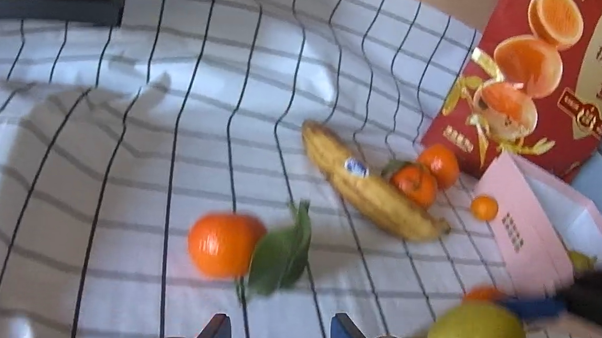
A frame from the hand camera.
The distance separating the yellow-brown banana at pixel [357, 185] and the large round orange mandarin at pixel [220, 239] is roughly 5.6 inches.
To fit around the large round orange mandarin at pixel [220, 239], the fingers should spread 1.5 inches.
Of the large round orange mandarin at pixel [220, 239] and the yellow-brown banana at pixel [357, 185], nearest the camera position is the large round orange mandarin.
